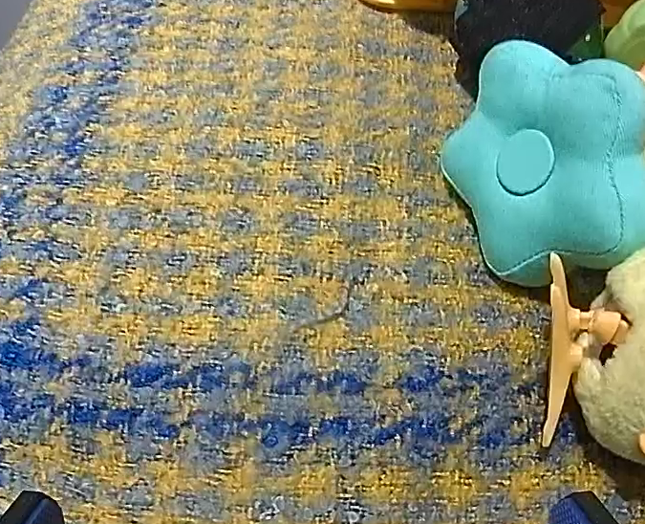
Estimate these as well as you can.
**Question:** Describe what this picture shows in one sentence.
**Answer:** A yellow, blue and grey woven fabric surface fills most of the view, with a teal flower-shaped soft item and a pale fuzzy toy with peach-coloured plastic parts on the right, and two dark gripper tips at the bottom.

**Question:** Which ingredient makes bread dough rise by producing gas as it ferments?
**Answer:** Yeast

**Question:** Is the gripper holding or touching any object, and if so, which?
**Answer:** No object held

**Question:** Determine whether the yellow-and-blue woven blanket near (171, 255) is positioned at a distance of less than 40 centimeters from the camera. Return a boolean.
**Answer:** True

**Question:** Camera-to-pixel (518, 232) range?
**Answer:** Roughly 16.5 centimeters.

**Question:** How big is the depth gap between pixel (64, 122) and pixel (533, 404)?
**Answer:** It's 5.5 centimeters deeper.

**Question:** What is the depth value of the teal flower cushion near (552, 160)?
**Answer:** The depth is 15.6 centimeters.

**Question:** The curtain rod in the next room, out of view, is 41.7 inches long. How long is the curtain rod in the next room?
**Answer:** The curtain rod is 41.7 inches long.

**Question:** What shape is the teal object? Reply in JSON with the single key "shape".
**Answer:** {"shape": "flower"}

